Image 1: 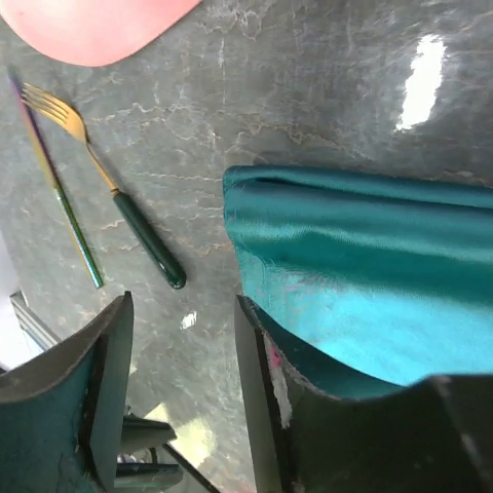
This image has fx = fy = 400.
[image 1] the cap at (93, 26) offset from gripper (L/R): 5.1 centimeters left
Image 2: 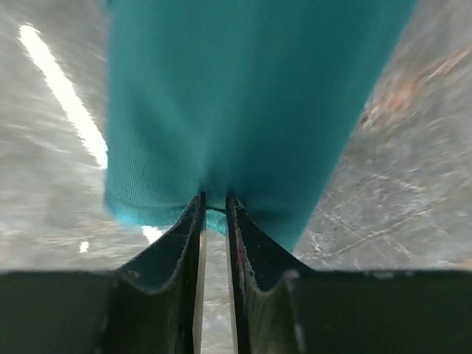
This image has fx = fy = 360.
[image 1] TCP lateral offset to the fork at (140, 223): 3.3 centimeters left
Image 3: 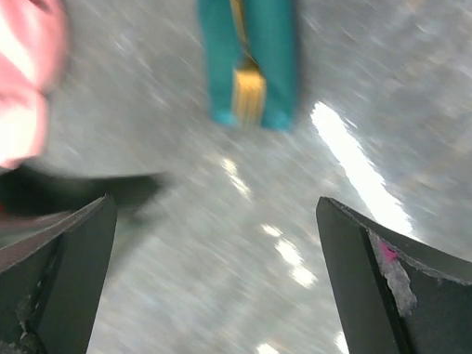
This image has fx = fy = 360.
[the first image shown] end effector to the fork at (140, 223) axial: 12.2 centimeters
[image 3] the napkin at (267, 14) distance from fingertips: 17.7 centimeters
